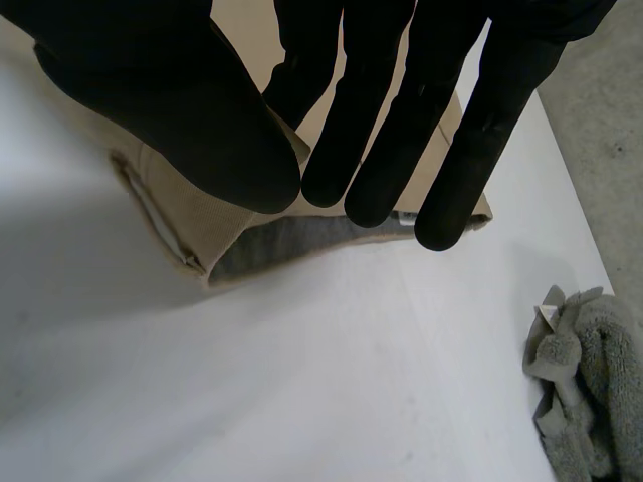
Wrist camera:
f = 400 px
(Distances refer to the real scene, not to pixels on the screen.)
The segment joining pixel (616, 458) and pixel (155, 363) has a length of 406 mm.
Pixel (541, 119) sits 654 mm from the camera.
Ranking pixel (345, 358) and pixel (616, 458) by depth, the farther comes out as pixel (616, 458).
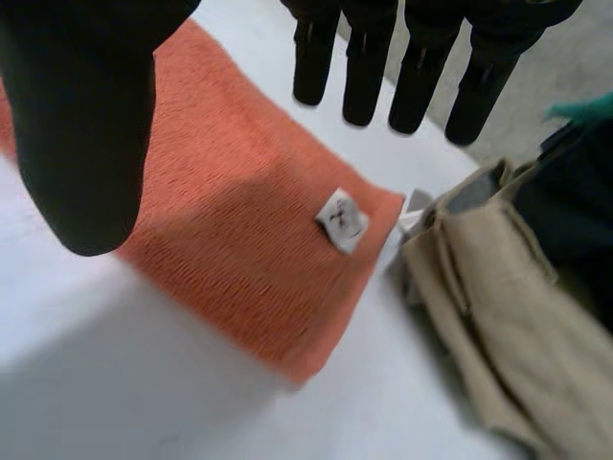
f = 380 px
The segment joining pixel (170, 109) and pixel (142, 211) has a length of 91 mm.
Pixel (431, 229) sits 222 mm from the camera.
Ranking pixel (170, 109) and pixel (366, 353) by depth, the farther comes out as pixel (170, 109).
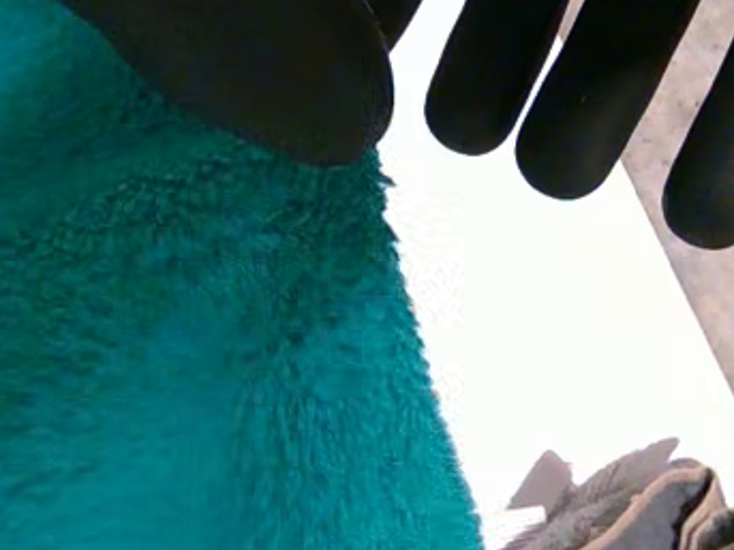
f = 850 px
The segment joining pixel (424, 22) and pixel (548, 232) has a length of 152 mm.
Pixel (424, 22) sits 513 mm from the camera.
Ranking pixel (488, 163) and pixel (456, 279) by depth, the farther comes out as pixel (488, 163).
